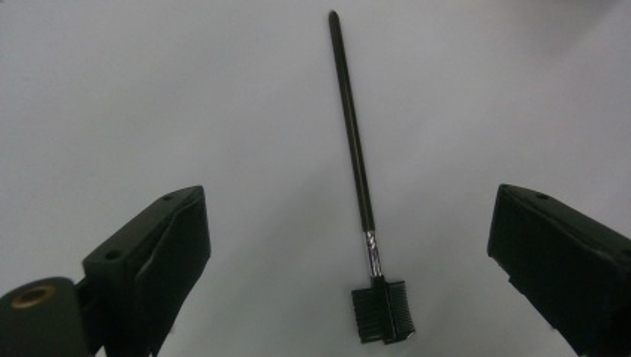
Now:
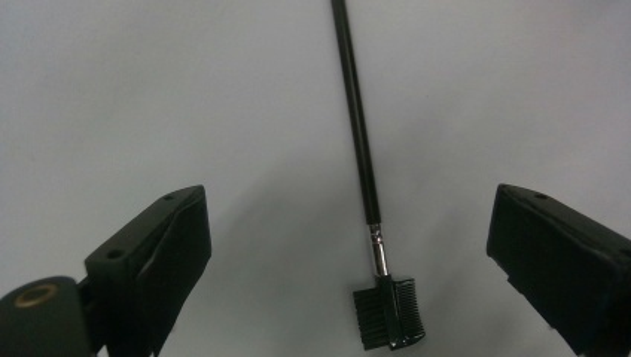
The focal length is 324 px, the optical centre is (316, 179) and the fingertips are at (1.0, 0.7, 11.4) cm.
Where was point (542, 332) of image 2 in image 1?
[539, 332]
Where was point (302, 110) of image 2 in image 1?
[308, 132]
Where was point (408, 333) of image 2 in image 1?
[400, 330]
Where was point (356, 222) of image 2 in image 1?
[353, 229]
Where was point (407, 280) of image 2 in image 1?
[398, 282]
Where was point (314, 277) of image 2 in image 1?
[317, 277]
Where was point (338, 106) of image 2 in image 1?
[338, 128]
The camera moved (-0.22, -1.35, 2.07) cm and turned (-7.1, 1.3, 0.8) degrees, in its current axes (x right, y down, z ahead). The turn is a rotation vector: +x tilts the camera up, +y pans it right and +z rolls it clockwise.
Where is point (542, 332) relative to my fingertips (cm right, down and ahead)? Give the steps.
Match in image 1: (539, 332)
Lens distortion: small
Without the rotation = (539, 332) rotated by (7.1, -1.3, -0.8) degrees = (520, 281)
Shift in y = 281 - 332 = -51 px
Pixels from centre = 281 - 179 = 102 px
Depth = (focal length * move down - pixels from centre * move ahead) / shift = (324 * (-1.35) - 102 * 2.07) / (-51) = (-437.4 - 211.14) / (-51) = -648.54 / (-51) = 12.7 cm
Right of the camera: about 9.0 cm
Down from the camera: about 6.1 cm
Offset = (right, down, depth) - fingertips = (9.0, 6.1, 12.7) - (1.0, 0.7, 11.4) = (8.0, 5.4, 1.3) cm
Between the fingers? no
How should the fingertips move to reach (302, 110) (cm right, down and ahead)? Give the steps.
Match in image 1: (308, 132)
Lens distortion: small
Without the rotation = (308, 132) rotated by (7.1, -1.3, -0.8) degrees = (299, 90)
Shift in y = 90 - 110 = -20 px
Pixels from centre = 90 - 179 = -89 px
Depth = (focal length * move down - pixels from centre * move ahead) / shift = (324 * (-1.35) - (-89) * 2.07) / (-20) = (-437.4 - (-184.23)) / (-20) = -253.17 / (-20) = 12.7 cm
Right of the camera = (x - centre x) * depth / focal length = (302 - 316) * 12.7 / 324 = -0.5 cm
Down from the camera = (y - centre y) * depth / focal length = (110 - 179) * 12.7 / 324 = -2.7 cm
Offset = (right, down, depth) - fingertips = (-0.5, -2.7, 12.7) - (1.0, 0.7, 11.4) = (-1.5, -3.4, 1.3) cm
Between the fingers? no
